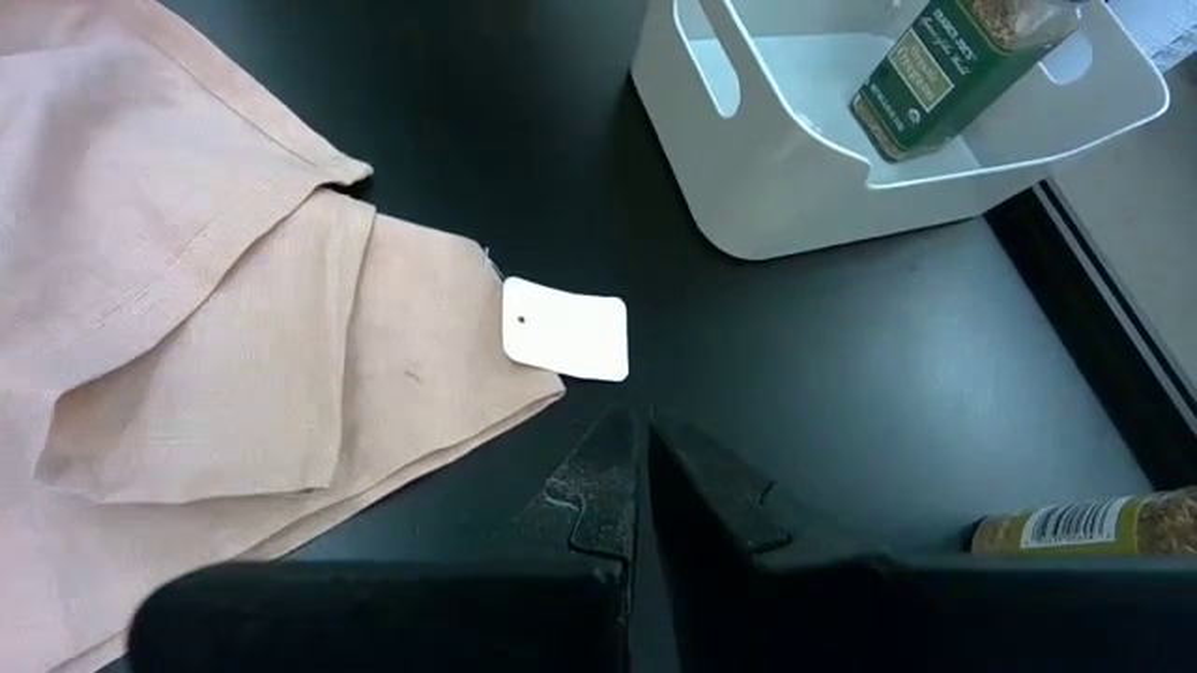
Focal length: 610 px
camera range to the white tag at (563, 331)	22 centimeters
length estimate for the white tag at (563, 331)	5 centimeters
